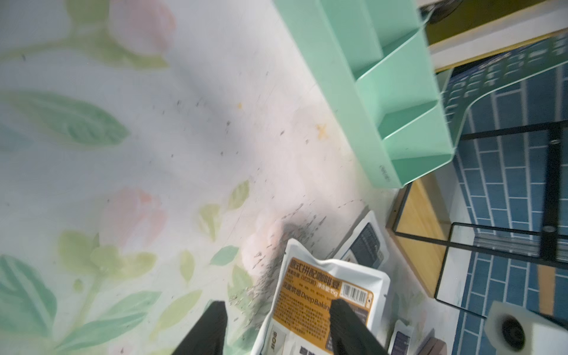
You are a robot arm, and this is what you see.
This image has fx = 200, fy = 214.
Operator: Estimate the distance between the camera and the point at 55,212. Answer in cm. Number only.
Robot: 11.9
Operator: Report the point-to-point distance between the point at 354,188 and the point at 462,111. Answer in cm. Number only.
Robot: 20.5
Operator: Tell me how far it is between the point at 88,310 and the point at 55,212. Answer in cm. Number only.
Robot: 6.2
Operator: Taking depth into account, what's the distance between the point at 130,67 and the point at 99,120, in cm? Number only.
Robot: 4.0
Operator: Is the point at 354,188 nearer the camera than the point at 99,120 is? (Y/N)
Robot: N.
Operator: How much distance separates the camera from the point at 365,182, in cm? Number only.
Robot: 30.6
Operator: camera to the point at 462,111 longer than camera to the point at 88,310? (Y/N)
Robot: Y.
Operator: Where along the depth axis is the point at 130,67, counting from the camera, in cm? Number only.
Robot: 13.7
